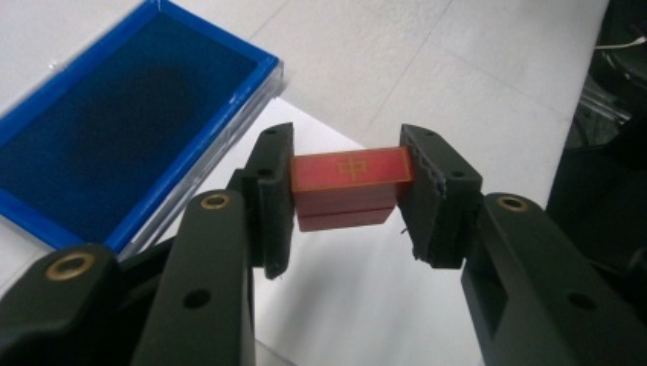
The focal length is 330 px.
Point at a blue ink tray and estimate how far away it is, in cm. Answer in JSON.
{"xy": [115, 138], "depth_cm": 15.2}
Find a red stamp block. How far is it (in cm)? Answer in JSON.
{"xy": [351, 185], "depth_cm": 9.7}
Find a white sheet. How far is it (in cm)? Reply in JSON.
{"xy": [359, 298], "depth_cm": 14.9}
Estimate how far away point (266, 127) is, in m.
0.177
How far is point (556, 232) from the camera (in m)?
0.068
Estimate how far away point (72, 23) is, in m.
0.191
